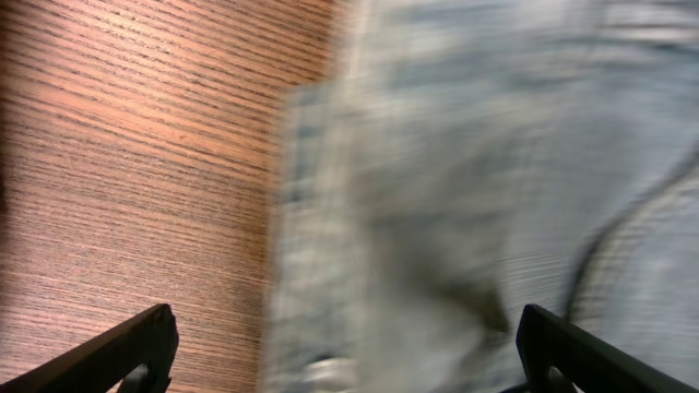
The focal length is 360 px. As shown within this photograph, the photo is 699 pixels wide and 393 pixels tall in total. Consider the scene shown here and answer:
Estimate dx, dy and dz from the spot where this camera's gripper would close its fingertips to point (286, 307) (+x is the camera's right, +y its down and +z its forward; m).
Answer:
(-0.023, 0.007, 0.038)

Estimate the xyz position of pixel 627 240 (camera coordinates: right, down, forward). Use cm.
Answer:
(11.1, 1.7, 14.0)

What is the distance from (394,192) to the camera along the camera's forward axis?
0.128 m

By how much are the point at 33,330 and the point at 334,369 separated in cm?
11.0

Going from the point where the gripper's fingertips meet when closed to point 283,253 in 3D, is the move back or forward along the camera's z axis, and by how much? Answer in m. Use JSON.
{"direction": "forward", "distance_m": 0.033}

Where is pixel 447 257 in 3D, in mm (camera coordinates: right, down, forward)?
(37, 23, 135)

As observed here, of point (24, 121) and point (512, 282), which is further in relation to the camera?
point (512, 282)

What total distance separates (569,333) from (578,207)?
0.253 feet

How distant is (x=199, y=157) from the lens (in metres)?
0.119

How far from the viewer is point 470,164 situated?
0.128m

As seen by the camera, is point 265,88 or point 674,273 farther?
point 674,273

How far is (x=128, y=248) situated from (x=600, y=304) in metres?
0.184

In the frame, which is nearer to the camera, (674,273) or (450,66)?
(450,66)

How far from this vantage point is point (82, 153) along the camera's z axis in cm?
11.5

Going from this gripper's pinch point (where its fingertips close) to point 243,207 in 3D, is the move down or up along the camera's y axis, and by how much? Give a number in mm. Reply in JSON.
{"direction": "up", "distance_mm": 30}

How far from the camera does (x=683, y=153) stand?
0.442ft

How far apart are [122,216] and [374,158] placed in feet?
0.291

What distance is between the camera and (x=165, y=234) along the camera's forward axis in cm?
12.3

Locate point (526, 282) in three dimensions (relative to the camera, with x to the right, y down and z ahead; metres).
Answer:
(0.070, 0.034, 0.140)

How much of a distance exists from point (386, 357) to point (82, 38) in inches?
6.01

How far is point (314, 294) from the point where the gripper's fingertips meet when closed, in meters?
0.040

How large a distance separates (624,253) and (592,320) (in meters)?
0.031

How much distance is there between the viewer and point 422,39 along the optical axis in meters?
0.118

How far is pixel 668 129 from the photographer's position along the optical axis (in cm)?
13.2

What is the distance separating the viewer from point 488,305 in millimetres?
140
